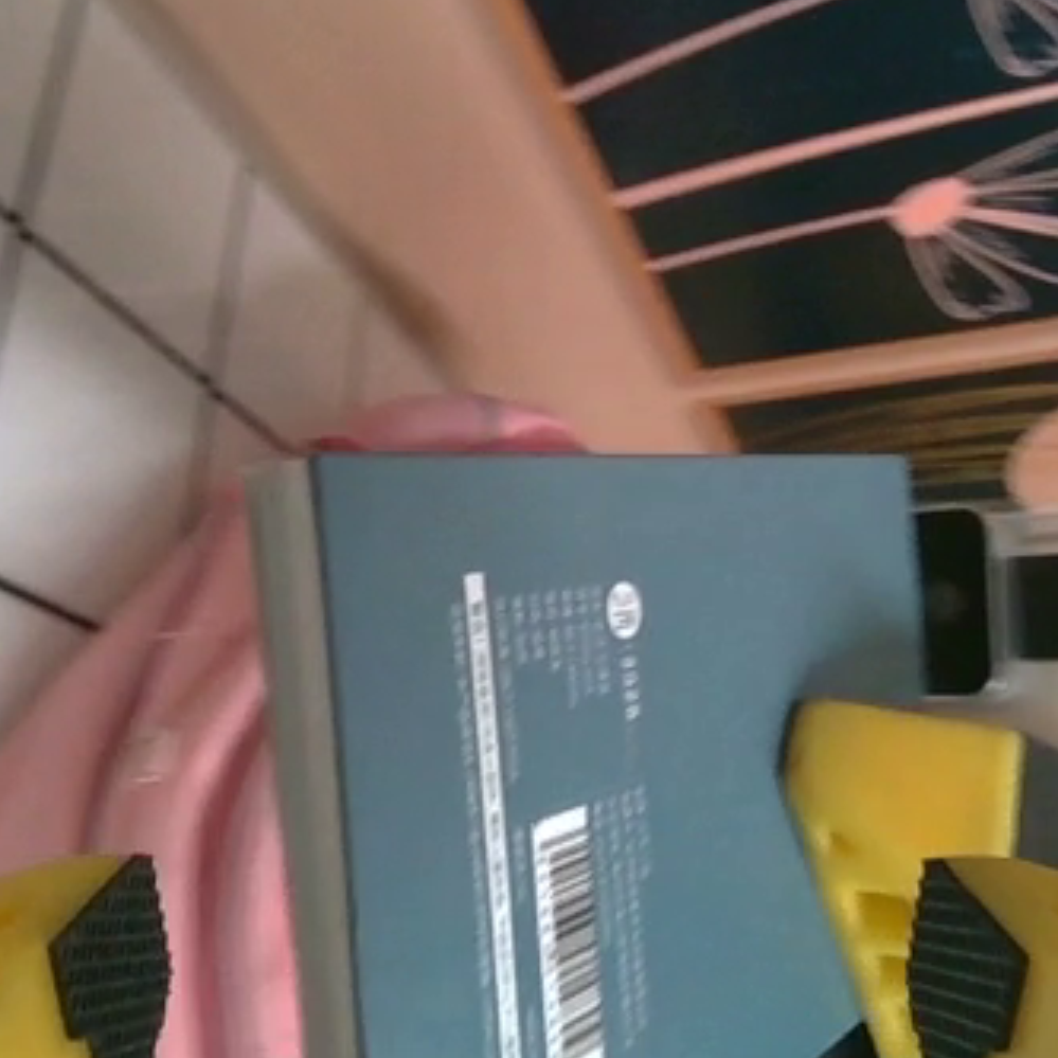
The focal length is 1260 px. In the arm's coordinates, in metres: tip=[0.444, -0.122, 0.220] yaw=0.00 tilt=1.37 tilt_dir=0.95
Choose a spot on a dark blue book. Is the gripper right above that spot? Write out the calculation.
Dark blue book: at (541, 659)
Spot straight below the gripper: left of the image
Gap right in the image ≈ 0.039 m
Gap up in the image ≈ 0.033 m
Image right, in the arm's axes = (cos(yaw), sin(yaw)) = (cos(0.00), sin(0.00)) = (1.000, 0.000)
Image up, in the arm's axes = (-sin(yaw), cos(yaw)) = (0.000, 1.000)
Move = gap right × image right + gap up × image up = 0.039 × (1.000, 0.000) + 0.033 × (0.000, 1.000) = (0.039, 0.033) m
Goal = tip + move = (0.444, -0.122) + (0.039, 0.033) = (0.483, -0.089) m
Length of the move = √(0.039² + 0.033²) = 0.051 m
Lined up (within 0.02 m)? 0.051 ≥ 0.02, so no
